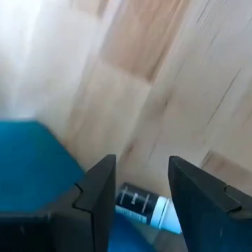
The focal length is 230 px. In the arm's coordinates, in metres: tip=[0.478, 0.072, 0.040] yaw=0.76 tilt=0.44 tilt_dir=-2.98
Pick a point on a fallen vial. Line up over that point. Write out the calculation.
Fallen vial: at (141, 205)
Going straight down, the gripper lands at: (159, 155)
Gap right in the image ≈ -0.007 m
Gap up in the image ≈ -0.028 m
Image right, in the arm's axes = (cos(yaw), sin(yaw)) = (cos(0.76), sin(0.76)) = (0.725, 0.689)
Image up, in the arm's axes = (-sin(yaw), cos(yaw)) = (-0.689, 0.725)
Move = gap right × image right + gap up × image up = -0.007 × (0.725, 0.689) + (-0.028) × (-0.689, 0.725) = (0.014, -0.025) m
Goal = tip + move = (0.478, 0.072) + (0.014, -0.025) = (0.492, 0.047) m
Distance to move = √(0.014² + (-0.025)²) = 0.029 m
Lined up before moving (within 0.02 m)? 0.029 ≥ 0.02, so no
